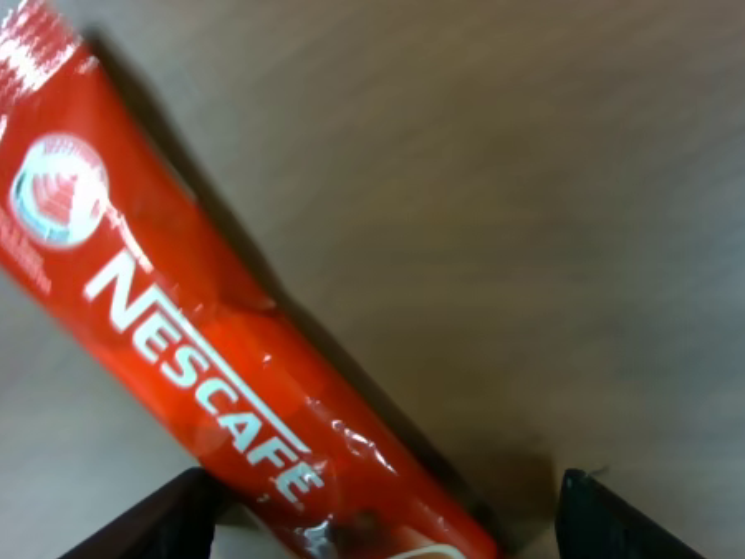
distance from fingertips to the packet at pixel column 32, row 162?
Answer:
roughly 7.6 centimeters
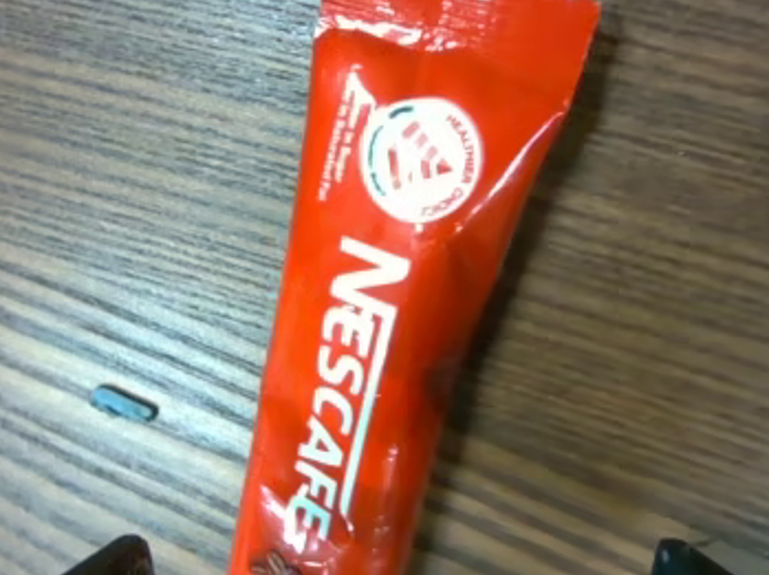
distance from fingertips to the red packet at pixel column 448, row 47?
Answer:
roughly 6.7 centimeters
